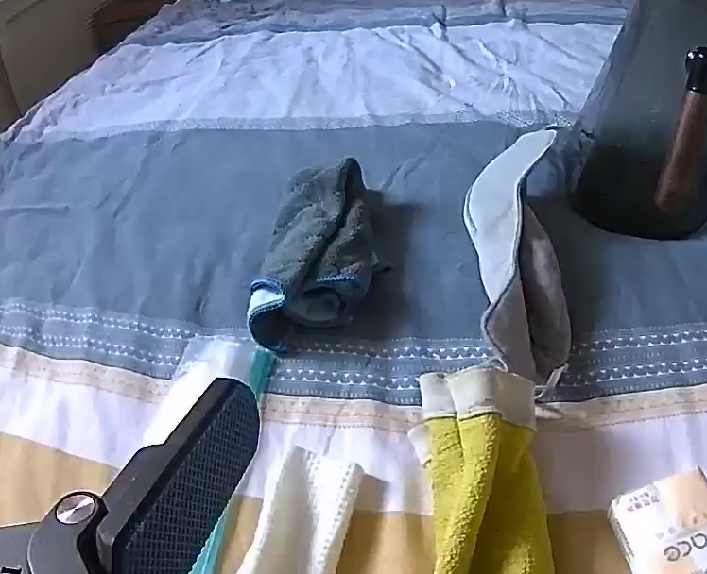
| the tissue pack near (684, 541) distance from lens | 223 millimeters |
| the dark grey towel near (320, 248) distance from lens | 394 millimeters |
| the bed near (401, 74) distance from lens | 686 millimeters |
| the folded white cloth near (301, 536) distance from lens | 287 millimeters |
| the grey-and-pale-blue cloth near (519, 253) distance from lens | 358 millimeters |
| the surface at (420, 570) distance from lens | 270 millimeters |
